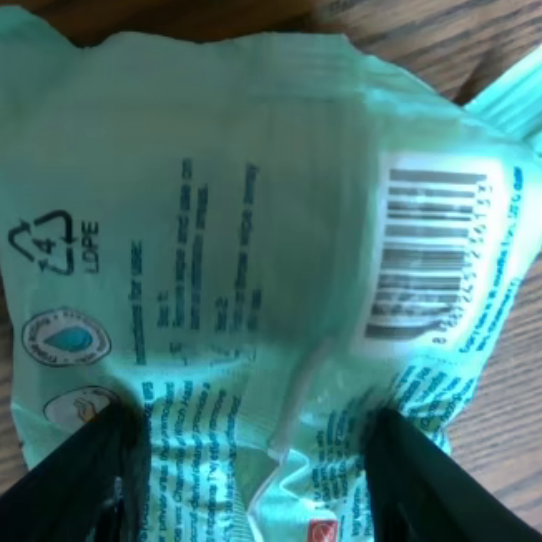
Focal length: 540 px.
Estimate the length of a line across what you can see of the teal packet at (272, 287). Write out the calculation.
Physical size: about 7.0 cm
Edge pixels: (0, 267), (511, 305)
Size in the image = sqrt((511 - 0)^2 + (305 - 267)^2) = 512 px
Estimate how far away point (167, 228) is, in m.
0.07
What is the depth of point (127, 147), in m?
0.06
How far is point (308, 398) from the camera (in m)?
0.08
